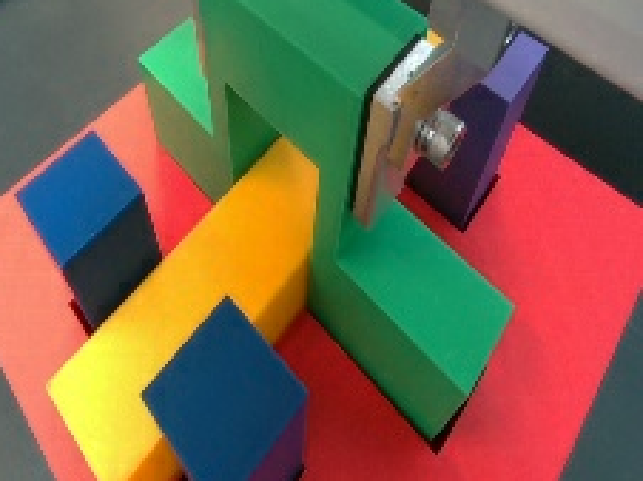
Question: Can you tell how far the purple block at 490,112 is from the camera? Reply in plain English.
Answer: In this image, the depth of the purple block at 490,112 is roughly 16.0 centimeters.

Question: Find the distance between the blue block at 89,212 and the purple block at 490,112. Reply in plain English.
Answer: The straight-line distance between the blue block at 89,212 and the purple block at 490,112 is 14.1 centimeters.

